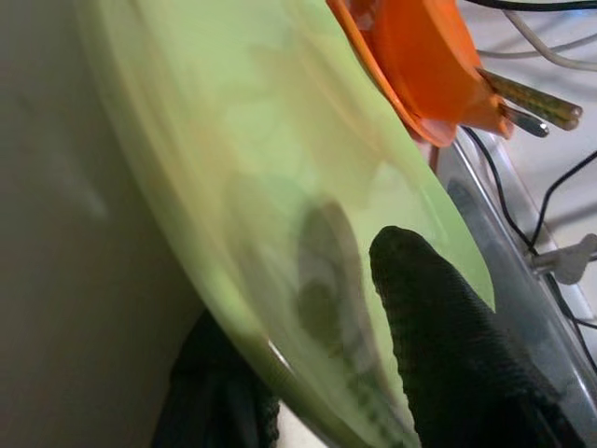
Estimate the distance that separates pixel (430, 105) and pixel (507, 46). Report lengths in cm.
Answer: About 24.4 cm apart.
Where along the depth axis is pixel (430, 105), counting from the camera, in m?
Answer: I'd estimate 0.280 m.
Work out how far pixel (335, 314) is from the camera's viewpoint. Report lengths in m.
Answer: Somewhere near 0.098 m.
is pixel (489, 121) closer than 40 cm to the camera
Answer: yep
